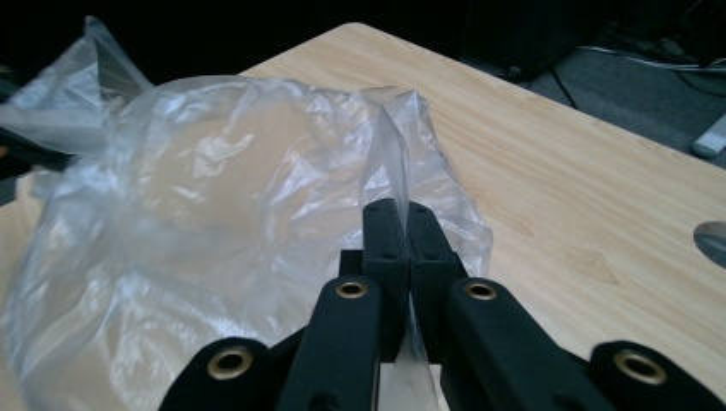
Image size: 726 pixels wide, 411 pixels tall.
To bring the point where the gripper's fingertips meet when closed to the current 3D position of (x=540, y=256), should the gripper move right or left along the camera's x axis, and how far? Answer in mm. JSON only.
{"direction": "right", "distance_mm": 131}

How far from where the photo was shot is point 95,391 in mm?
215

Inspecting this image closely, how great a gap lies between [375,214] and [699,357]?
0.858ft

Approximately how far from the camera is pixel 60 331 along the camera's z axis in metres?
0.217

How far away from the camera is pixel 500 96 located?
435mm

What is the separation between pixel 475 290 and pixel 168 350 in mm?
211

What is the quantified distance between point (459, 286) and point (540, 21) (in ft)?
5.112

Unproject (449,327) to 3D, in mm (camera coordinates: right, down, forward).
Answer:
(17, 25, 75)

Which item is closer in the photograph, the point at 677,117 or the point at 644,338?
the point at 644,338

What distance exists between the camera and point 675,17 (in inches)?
58.63

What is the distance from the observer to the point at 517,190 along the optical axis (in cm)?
33.8

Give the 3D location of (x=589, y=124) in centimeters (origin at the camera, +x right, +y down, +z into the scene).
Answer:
(23.9, -8.5, 38.9)

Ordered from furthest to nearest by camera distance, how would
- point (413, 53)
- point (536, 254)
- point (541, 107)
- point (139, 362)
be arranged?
point (413, 53) → point (541, 107) → point (536, 254) → point (139, 362)

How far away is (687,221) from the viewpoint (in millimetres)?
300

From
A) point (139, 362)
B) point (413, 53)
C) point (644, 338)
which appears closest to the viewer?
point (139, 362)

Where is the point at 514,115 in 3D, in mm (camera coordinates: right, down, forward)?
(168, -99, 410)

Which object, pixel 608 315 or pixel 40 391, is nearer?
pixel 40 391

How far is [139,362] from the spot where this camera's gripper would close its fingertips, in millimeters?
194

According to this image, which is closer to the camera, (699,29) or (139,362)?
(139,362)

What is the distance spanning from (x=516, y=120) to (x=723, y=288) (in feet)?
0.739

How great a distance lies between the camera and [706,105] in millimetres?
1360

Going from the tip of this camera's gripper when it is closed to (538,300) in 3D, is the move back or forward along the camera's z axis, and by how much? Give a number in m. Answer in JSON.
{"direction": "forward", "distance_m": 0.157}

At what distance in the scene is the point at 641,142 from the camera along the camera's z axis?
0.364 m

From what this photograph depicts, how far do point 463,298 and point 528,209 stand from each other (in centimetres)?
28.5

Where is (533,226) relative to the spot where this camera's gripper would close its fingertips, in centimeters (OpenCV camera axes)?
(13.5, 1.2, 19.9)

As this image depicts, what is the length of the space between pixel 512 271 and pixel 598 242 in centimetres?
7.6

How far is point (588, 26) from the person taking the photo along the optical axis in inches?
62.84
